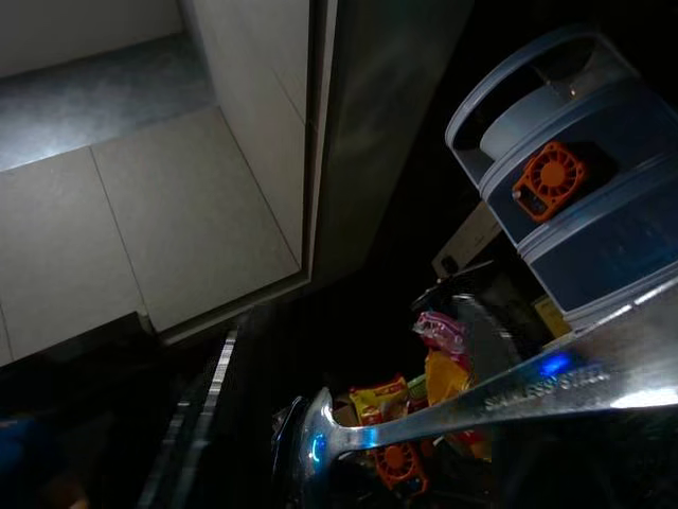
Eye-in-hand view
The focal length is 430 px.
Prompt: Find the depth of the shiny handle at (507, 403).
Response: 7.2cm

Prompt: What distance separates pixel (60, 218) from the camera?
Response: 96.1cm

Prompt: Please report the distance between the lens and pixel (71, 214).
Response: 96.6cm

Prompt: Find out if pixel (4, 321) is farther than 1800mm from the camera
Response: No

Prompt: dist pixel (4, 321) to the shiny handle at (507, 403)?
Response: 108.5cm

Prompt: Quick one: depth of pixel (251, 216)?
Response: 100.9cm

